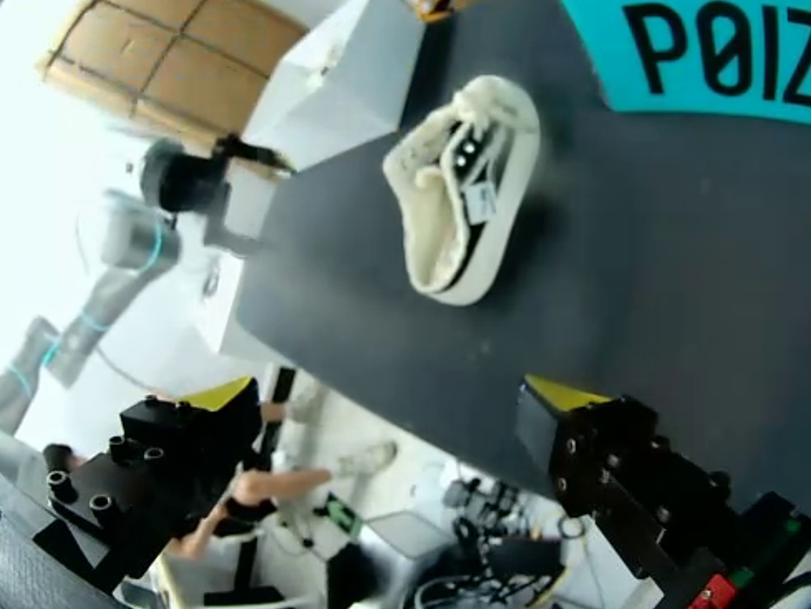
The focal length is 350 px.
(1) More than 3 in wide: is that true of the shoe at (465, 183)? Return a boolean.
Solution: True
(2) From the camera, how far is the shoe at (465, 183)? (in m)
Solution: 0.293 m
